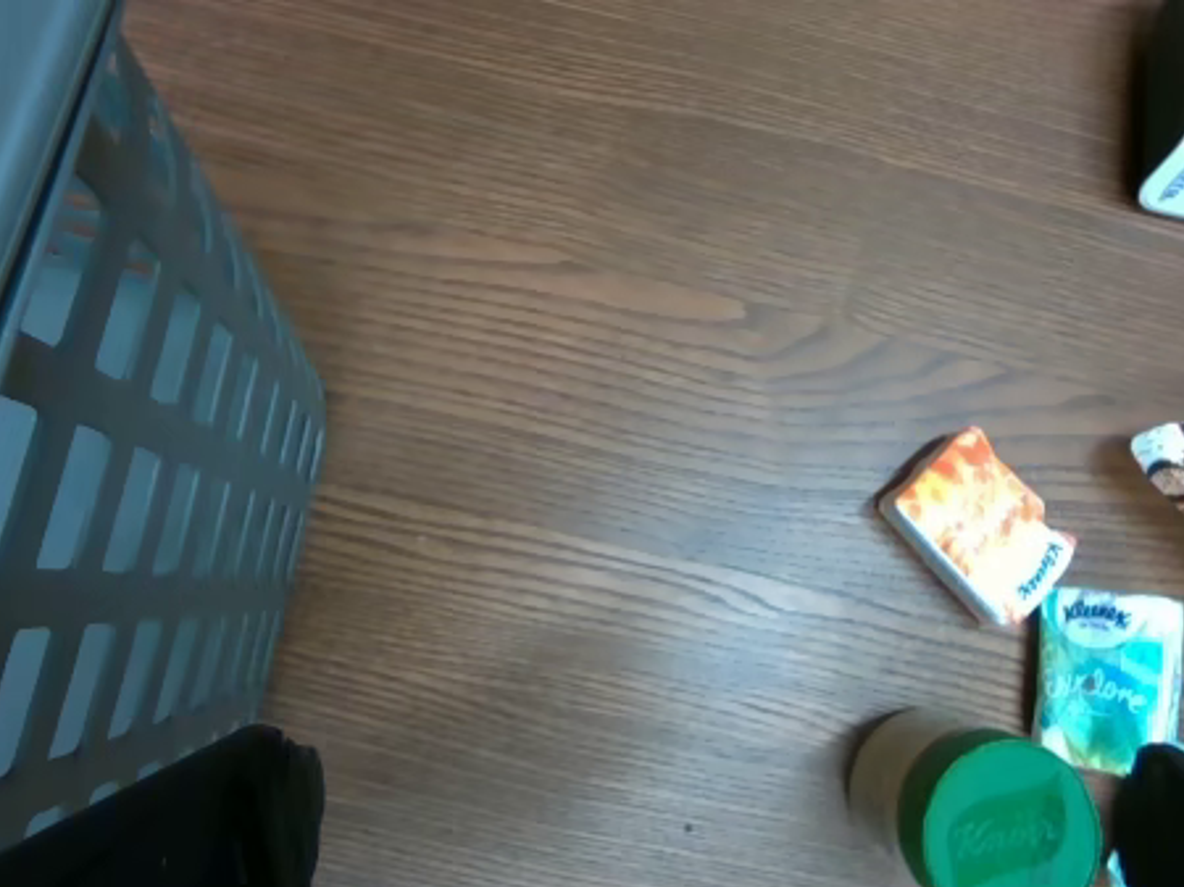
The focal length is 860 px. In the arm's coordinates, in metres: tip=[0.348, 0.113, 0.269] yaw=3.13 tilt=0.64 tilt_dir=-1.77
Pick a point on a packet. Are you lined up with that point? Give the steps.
Packet: at (1111, 635)
Going straight down, the gripper lands at: (613, 665)
Offset right in the image ≈ 0.205 m
Offset up in the image ≈ 0.015 m
Image right, in the arm's axes = (cos(yaw), sin(yaw)) = (cos(3.13), sin(3.13)) = (-1.000, 0.012)
Image up, in the arm's axes = (-sin(yaw), cos(yaw)) = (-0.012, -1.000)
Move = offset right * image right + offset up * image up = 0.205 * (-1.000, 0.012) + 0.015 * (-0.012, -1.000) = (-0.205, -0.013) m
Goal = tip + move = (0.348, 0.113) + (-0.205, -0.013) = (0.143, 0.100) m
Distance to move = sqrt((-0.205)^2 + (-0.013)^2) = 0.205 m
Lined up (within 0.02 m)? 0.205 >= 0.02, so no
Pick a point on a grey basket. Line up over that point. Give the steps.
Grey basket: at (93, 435)
Going straight down, the gripper lands at: (613, 665)
Offset right in the image ≈ -0.105 m
Offset up in the image ≈ 0.050 m
Image right, in the arm's axes = (cos(yaw), sin(yaw)) = (cos(3.13), sin(3.13)) = (-1.000, 0.012)
Image up, in the arm's axes = (-sin(yaw), cos(yaw)) = (-0.012, -1.000)
Move = offset right * image right + offset up * image up = -0.105 * (-1.000, 0.012) + 0.050 * (-0.012, -1.000) = (0.104, -0.051) m
Goal = tip + move = (0.348, 0.113) + (0.104, -0.051) = (0.452, 0.062) m
Distance to move = sqrt(0.104^2 + (-0.051)^2) = 0.116 m
Already lined up (within 0.02 m)? 0.116 >= 0.02, so no
